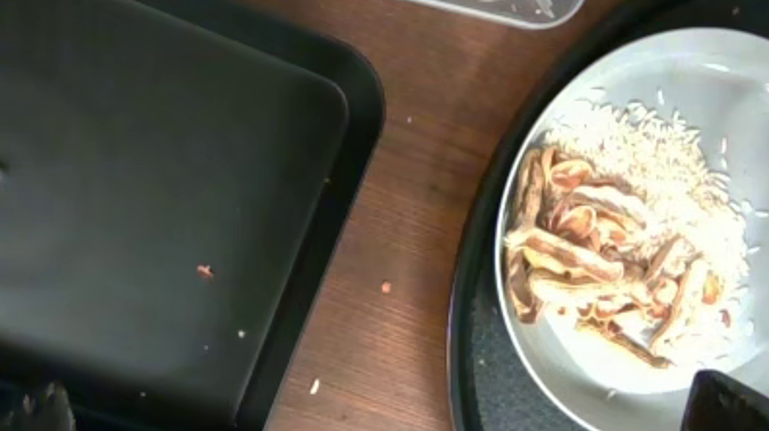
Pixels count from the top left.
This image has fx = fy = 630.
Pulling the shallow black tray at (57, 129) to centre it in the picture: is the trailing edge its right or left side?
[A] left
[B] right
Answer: A
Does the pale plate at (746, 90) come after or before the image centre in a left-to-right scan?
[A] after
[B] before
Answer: A
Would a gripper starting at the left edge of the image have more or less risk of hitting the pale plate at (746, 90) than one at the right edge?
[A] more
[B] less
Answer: B
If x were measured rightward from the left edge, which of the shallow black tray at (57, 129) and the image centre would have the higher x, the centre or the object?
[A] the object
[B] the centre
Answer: B
